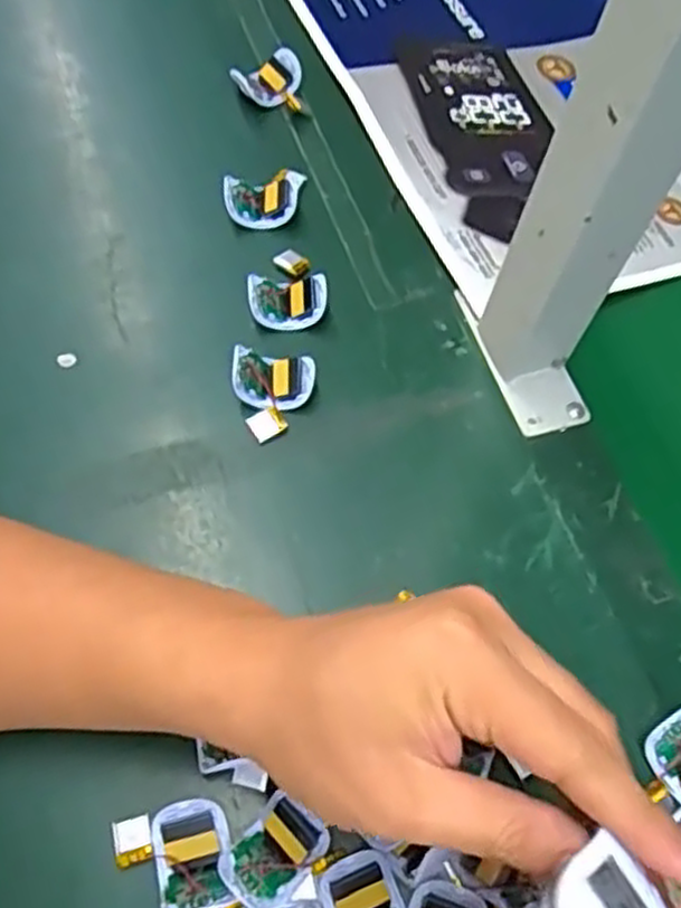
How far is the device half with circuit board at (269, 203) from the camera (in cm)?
49.1
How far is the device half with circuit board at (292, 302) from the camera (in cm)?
45.6
